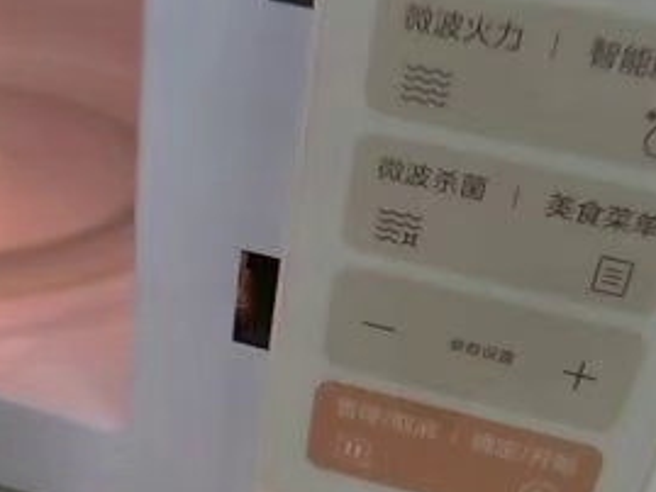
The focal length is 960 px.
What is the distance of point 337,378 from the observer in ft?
0.635

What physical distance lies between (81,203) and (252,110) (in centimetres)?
19.7

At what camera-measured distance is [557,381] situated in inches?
7.18

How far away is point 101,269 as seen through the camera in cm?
32.4

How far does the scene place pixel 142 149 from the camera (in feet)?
0.606

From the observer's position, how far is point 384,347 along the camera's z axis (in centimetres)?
18.8

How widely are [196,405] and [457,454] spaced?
0.188 feet

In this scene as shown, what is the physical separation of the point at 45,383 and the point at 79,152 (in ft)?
0.505

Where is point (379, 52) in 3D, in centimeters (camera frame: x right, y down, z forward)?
(0.8, -3.2, 16.5)

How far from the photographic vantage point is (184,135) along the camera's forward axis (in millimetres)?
180

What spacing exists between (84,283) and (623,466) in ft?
0.632

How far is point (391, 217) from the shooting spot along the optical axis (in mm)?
177

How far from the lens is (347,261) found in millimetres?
182

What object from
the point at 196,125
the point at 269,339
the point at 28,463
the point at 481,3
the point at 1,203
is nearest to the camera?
the point at 481,3

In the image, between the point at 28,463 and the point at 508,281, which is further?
the point at 28,463

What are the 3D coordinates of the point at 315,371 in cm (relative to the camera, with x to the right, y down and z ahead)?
(-0.3, 2.6, 19.4)

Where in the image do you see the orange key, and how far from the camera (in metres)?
(449,468), 0.196 metres

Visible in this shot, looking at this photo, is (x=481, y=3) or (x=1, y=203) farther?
(x=1, y=203)
